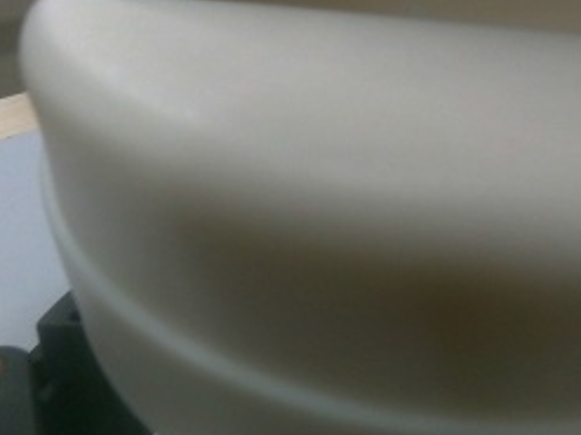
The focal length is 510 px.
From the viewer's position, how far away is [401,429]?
4.3 cm

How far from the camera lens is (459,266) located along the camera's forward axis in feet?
0.138

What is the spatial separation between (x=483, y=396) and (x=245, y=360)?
21mm

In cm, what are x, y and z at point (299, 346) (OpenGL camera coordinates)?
(0.1, -1.1, -4.5)

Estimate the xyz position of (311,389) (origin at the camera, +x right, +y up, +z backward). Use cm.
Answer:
(0.2, -1.5, -4.5)

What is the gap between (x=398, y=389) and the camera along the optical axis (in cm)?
4.3

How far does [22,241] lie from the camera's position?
0.661 feet

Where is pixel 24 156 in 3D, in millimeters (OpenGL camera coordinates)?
(-124, 29, -251)

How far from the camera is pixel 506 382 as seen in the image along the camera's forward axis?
4.2 cm

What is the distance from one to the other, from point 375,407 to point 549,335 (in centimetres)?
1.6

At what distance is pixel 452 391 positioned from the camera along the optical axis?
43 millimetres

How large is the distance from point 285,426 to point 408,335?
1.4cm

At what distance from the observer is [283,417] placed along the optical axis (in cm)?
4.5

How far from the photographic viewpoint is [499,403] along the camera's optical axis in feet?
0.140

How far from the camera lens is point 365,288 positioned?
0.043 meters
